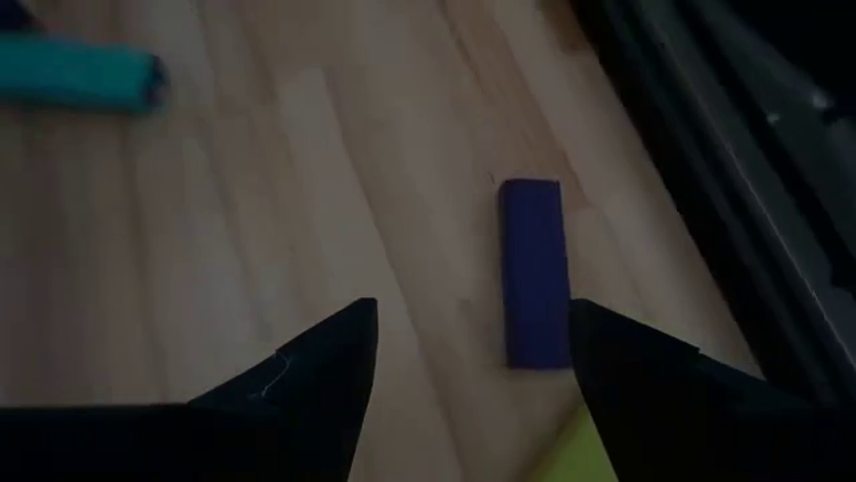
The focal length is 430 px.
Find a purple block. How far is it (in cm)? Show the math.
Position in the image: (537, 272)
Edges: (530, 179), (540, 370)
Size in pixels = sqrt((540 - 530)^2 + (370 - 179)^2) = 191 px
True size: about 7.6 cm
Distance = focal length * true size / size in pixels = 430 * 7.6 / 191 = 17.1 cm
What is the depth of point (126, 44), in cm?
19.8
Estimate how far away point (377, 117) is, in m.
0.197
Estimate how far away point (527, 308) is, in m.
0.162
